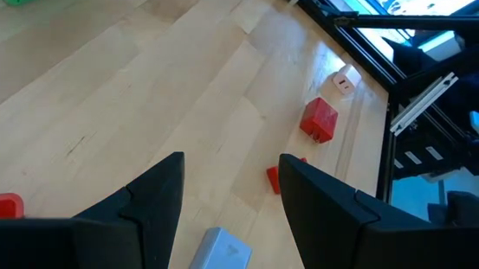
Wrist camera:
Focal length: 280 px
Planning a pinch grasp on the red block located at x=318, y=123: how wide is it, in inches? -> 2.2
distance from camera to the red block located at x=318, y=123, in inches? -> 16.2
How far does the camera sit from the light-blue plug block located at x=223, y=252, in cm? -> 26.8
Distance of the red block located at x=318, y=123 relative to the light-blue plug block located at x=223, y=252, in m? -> 0.240
